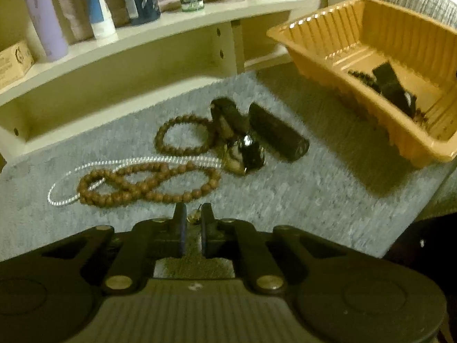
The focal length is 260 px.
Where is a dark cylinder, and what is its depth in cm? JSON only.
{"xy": [276, 131], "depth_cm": 21.3}
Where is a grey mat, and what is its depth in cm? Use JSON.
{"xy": [304, 203], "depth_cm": 16.8}
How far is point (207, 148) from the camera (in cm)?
22.7
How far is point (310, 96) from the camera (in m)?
0.263
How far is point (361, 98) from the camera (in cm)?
19.4
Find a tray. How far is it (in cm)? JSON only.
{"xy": [390, 24], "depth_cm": 25.7}
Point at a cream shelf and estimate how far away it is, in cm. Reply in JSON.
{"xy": [133, 41], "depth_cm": 25.2}
